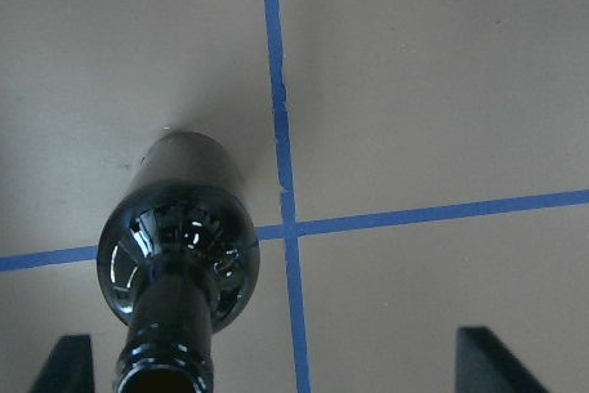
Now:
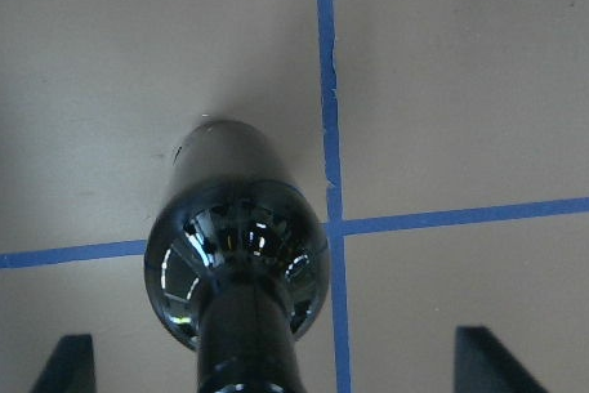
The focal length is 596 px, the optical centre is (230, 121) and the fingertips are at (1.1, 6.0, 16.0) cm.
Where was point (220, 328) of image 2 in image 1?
[148, 306]
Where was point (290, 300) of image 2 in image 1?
[216, 287]
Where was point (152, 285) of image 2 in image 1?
[104, 280]
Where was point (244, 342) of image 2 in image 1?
[165, 314]
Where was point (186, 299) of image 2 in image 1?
[127, 287]
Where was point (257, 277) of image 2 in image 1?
[187, 267]
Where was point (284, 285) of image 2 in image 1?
[211, 274]
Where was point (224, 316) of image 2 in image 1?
[153, 295]
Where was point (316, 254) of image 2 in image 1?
[245, 249]
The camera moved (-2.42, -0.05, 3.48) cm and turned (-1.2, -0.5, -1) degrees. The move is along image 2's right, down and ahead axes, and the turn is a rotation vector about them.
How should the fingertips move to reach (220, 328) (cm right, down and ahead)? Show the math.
Same point in image 1: (148, 306)
Lens distortion: small
Corrected for the turn = (148, 306) rotated by (1.2, 0.5, 1) degrees = (151, 291)
Shift in x = 151 − 220 = -69 px
Pixels from centre = 151 − 230 = -79 px
Depth = (focal length × move right − pixels from centre × move ahead) / shift = (596 × (-2.42) − (-79) × 3.48) / (-69) = (-1442.32 − (-274.92)) / (-69) = -1167.4 / (-69) = 16.9 cm
Right of the camera = (x − centre x) × depth / focal length = (220 − 230) × 16.9 / 596 = -0.3 cm
Down from the camera = (y − centre y) × depth / focal length = (328 − 121) × 16.9 / 596 = 5.9 cm
Offset = (right, down, depth) − fingertips = (-0.3, 5.9, 16.9) − (1.1, 6.0, 16.0) = (-1.4, -0.1, 0.9) cm
Between the fingers? maybe
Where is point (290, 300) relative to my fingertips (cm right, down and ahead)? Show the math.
Same point in image 1: (216, 287)
Lens distortion: small
Corrected for the turn = (216, 287) rotated by (1.2, 0.5, 1) degrees = (218, 273)
Shift in x = 218 − 290 = -72 px
Pixels from centre = 218 − 230 = -12 px
Depth = (focal length × move right − pixels from centre × move ahead) / shift = (596 × (-2.42) − (-12) × 3.48) / (-72) = (-1442.32 − (-41.76)) / (-72) = -1400.56 / (-72) = 19.5 cm
Right of the camera = (x − centre x) × depth / focal length = (290 − 230) × 19.5 / 596 = 2.0 cm
Down from the camera = (y − centre y) × depth / focal length = (300 − 121) × 19.5 / 596 = 5.9 cm
Offset = (right, down, depth) − fingertips = (2.0, 5.9, 19.5) − (1.1, 6.0, 16.0) = (0.9, -0.1, 3.5) cm
Between the fingers? no
